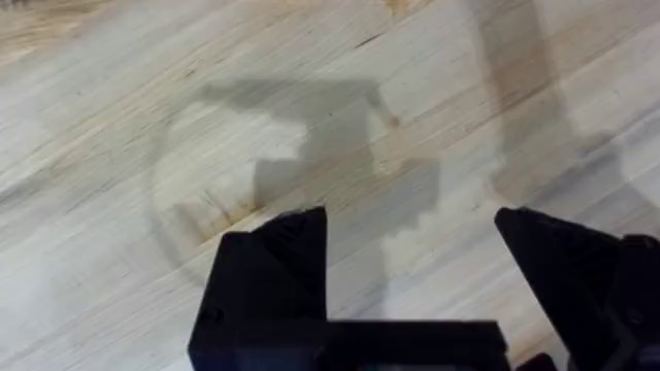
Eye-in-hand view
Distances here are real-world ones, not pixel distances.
| Distance (the spot at pixel (434, 143), the spot at pixel (441, 216)) | 8.0cm |
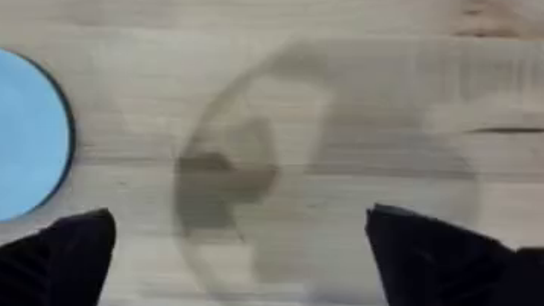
| Distance (the spot at pixel (209, 12), the spot at pixel (48, 163)) | 14.4cm |
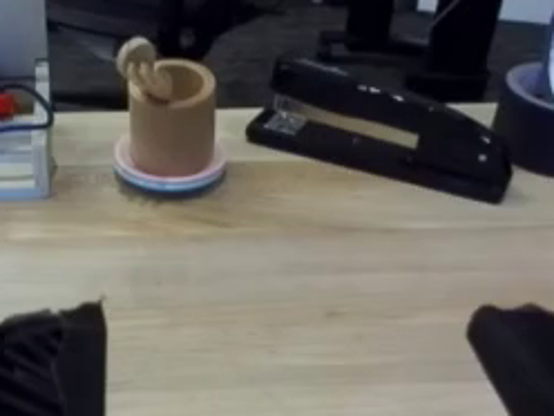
| Distance (the spot at pixel (280, 135), the spot at pixel (249, 193)) | 7.0cm |
